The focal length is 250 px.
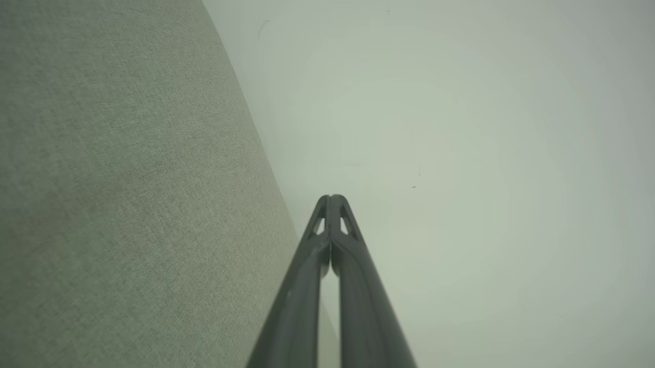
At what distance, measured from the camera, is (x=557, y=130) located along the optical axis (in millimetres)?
448

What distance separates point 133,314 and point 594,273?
33.48 inches

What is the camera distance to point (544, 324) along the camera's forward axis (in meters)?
0.642

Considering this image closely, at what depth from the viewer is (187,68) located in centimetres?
22.8

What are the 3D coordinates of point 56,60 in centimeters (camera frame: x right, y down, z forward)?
(-14.9, -6.4, 12.8)

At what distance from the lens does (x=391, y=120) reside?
19.60 inches

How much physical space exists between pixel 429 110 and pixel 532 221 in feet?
1.103

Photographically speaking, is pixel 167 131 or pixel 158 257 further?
pixel 167 131

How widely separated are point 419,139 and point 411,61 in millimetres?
149

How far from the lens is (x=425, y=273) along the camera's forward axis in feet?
2.068

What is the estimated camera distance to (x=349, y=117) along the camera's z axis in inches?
19.90

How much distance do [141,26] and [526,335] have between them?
1.007 metres

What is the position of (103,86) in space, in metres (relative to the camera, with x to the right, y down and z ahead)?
(-0.140, -0.057, 0.150)

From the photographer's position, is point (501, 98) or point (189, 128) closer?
point (189, 128)

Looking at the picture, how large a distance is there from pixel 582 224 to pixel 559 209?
6.7 cm

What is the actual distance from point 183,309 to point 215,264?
0.041 metres

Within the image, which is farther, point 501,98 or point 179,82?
point 501,98

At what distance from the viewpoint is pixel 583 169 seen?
1.529 ft

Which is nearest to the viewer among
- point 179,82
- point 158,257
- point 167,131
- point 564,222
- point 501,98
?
point 158,257

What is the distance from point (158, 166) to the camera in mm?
175

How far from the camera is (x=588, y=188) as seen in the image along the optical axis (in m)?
0.479

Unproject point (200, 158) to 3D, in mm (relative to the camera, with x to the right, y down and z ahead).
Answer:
(-110, -16, 216)

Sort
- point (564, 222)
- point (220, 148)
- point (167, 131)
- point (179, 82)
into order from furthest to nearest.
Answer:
point (564, 222)
point (220, 148)
point (179, 82)
point (167, 131)
